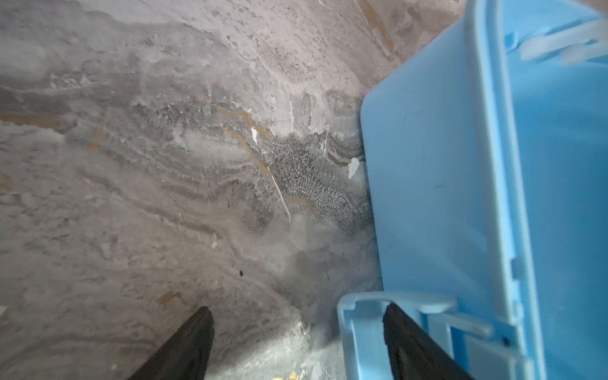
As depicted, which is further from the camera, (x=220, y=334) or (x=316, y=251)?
(x=316, y=251)

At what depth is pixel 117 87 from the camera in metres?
0.090

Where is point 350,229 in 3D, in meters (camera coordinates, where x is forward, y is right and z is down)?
(0.130, 0.032, 0.019)

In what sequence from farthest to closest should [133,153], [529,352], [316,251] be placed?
1. [316,251]
2. [133,153]
3. [529,352]

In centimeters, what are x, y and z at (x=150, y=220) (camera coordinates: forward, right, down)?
(9.2, -6.4, 1.0)

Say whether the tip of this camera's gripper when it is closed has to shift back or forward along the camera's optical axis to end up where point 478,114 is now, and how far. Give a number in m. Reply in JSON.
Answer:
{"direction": "back", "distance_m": 0.031}

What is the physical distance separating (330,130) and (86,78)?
11.3cm

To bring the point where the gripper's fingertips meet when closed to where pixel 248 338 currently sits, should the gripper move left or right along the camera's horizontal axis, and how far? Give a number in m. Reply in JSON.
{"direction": "left", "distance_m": 0.024}

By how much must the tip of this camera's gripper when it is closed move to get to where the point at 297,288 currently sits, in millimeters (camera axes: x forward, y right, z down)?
(22, 1, -4)

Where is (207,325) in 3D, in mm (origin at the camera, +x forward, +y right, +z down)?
(88, -37, 50)

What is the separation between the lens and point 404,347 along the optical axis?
76 millimetres

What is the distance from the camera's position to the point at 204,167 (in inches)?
3.98

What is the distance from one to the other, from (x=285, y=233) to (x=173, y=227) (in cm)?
5.3

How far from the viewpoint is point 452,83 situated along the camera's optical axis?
0.245ft

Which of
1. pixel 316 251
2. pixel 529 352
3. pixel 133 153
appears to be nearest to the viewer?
pixel 529 352

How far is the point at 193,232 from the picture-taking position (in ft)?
0.322

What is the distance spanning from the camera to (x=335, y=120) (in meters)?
0.129

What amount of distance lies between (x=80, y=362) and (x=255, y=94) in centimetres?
12.9

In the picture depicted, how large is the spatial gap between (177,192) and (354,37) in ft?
0.447

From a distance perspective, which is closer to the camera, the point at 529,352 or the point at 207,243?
the point at 529,352

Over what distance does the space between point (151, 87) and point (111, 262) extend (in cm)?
7.1

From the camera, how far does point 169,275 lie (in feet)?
0.309

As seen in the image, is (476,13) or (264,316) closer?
(476,13)

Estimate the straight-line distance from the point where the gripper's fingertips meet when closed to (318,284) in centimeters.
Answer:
3.0

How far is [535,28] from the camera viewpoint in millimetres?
98

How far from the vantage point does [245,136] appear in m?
0.109

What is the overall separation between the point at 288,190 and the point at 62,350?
0.353 ft
